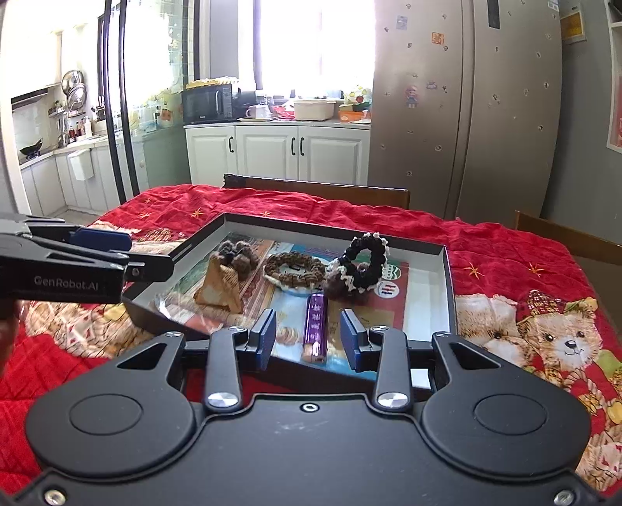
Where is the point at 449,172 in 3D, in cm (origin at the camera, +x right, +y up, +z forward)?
(63.3, 32.9, 117.6)

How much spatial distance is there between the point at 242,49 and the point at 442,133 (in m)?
1.677

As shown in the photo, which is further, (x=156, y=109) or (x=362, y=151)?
(x=156, y=109)

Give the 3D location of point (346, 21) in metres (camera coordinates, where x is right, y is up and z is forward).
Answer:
(0.269, 1.605, 1.607)

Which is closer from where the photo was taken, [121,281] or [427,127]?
[121,281]

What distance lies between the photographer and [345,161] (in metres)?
1.669

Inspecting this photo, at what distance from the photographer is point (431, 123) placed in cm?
110.4

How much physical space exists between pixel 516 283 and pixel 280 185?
21.97 inches

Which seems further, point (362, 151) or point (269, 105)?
point (269, 105)

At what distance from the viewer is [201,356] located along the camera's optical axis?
0.084 metres

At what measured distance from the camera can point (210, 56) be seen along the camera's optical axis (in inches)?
76.02

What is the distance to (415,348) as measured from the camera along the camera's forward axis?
86mm

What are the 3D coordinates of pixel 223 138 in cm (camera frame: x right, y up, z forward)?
(-59.1, 73.2, 183.9)

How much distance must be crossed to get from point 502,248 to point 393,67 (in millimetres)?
991

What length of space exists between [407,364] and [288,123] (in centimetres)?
177.8

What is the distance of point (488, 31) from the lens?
0.797 meters

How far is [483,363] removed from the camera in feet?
0.224

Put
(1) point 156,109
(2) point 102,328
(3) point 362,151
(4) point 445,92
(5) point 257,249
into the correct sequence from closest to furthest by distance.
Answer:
(2) point 102,328 → (5) point 257,249 → (4) point 445,92 → (3) point 362,151 → (1) point 156,109

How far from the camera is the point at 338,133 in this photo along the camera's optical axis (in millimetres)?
1605

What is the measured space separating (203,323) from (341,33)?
2152 millimetres

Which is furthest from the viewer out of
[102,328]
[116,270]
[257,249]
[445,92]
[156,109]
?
[156,109]

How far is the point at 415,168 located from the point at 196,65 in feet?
6.337

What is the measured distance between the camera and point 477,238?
429 millimetres
